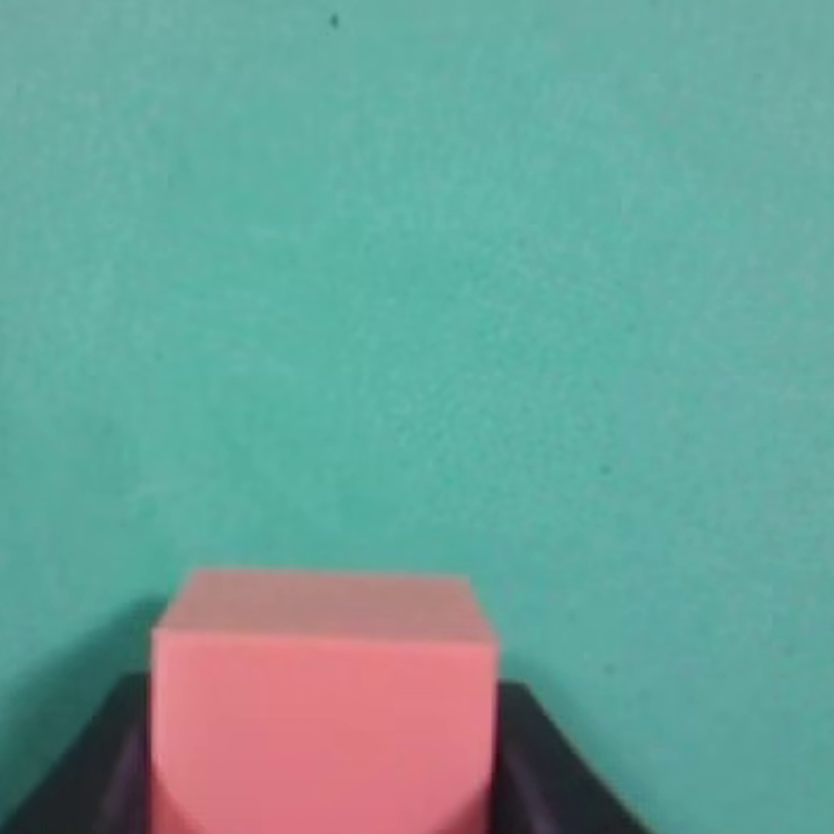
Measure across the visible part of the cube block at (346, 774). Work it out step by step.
Physical size: about 2.9 cm
Endpoints: (152, 769), (490, 778)
Size in the image = sqrt((490 - 152)^2 + (778 - 769)^2) = 338 px
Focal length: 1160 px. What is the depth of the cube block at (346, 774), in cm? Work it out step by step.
Distance from the camera = focal length * physical size / size in the image = 1160 * 2.9 / 338 = 10.0 cm
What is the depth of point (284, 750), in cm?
10.1
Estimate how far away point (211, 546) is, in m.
0.14
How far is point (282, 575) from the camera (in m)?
0.13
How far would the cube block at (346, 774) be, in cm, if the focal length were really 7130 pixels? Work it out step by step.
Distance from the camera = focal length * physical size / size in the image = 7130 * 2.9 / 338 = 61.2 cm
